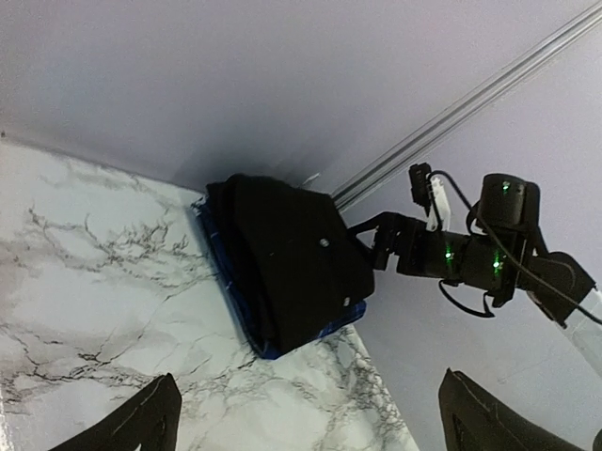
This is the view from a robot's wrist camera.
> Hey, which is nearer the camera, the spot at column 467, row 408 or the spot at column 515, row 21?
spot at column 467, row 408
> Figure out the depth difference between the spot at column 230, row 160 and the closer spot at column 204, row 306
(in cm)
10.2
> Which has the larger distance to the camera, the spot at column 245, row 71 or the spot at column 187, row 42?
spot at column 245, row 71
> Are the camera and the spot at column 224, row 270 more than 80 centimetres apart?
No
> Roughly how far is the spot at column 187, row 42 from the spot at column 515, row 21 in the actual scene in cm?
49.4
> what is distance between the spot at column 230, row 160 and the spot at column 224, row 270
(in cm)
14.9
